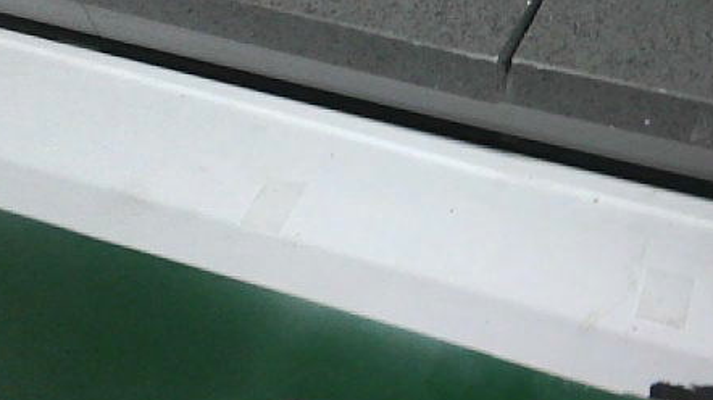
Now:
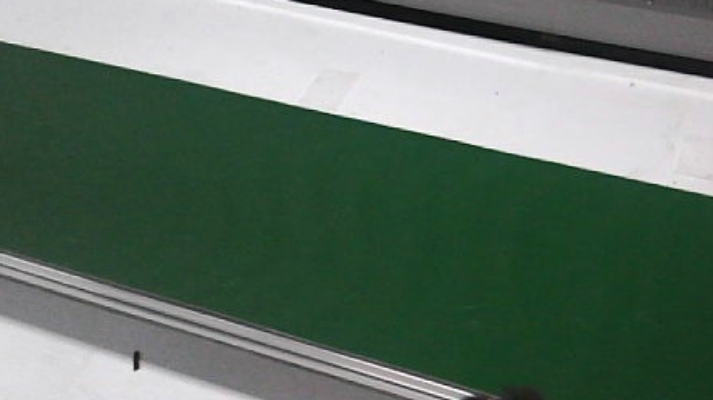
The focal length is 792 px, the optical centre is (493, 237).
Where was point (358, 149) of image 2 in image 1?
[287, 336]
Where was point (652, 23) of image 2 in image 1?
[617, 139]
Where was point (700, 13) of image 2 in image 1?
[666, 140]
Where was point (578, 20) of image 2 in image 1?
[539, 128]
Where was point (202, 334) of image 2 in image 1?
out of view
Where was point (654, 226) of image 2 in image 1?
out of view
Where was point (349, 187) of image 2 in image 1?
[274, 390]
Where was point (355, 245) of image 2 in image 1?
out of view
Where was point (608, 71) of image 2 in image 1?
[571, 183]
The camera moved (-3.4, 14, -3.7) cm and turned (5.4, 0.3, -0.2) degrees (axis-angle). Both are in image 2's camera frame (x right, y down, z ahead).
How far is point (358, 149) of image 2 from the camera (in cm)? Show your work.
Match in image 1: (287, 336)
Lens distortion: small
Corrected for the turn = (287, 336) rotated by (-5.4, -0.3, 0.2) degrees = (279, 412)
Disparity in y = 412 − 149 = 263 px
Pixels from centre = 412 − 237 = 175 px
Depth = (focal length × move down − pixels from centre × move ahead) ÷ disparity = (792 × 14 − 175 × (-3.7)) ÷ 263 = (11088 − (-647.5)) ÷ 263 = 11735.5 ÷ 263 = 44.6 cm
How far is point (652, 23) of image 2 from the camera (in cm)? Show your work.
Match in image 1: (617, 139)
Lens distortion: small
Corrected for the turn = (617, 139) rotated by (-5.4, -0.3, 0.2) degrees = (612, 215)
Disparity in y = 215 − 23 = 192 px
Pixels from centre = 215 − 237 = -22 px
Depth = (focal length × move down − pixels from centre × move ahead) ÷ disparity = (792 × 14 − (-22) × (-3.7)) ÷ 192 = (11088 − 81.4) ÷ 192 = 11006.6 ÷ 192 = 57.3 cm
